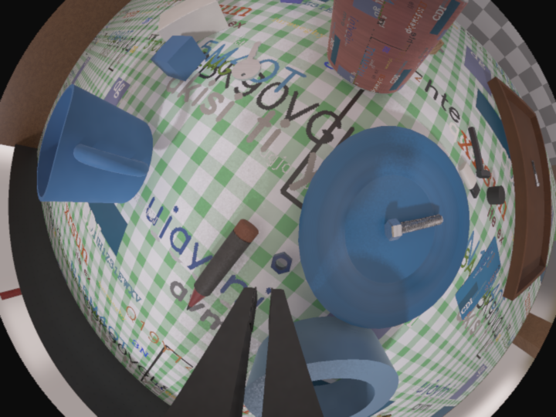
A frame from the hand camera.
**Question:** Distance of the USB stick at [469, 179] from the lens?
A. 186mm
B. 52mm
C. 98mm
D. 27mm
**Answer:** C

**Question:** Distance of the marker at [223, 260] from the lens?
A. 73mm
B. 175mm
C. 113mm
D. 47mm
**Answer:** C

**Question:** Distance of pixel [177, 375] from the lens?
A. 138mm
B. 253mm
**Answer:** A

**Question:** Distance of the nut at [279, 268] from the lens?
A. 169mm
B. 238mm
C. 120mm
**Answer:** C

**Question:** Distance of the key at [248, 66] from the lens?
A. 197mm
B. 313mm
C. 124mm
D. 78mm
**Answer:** C

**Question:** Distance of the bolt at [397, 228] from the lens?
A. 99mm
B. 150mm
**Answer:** A

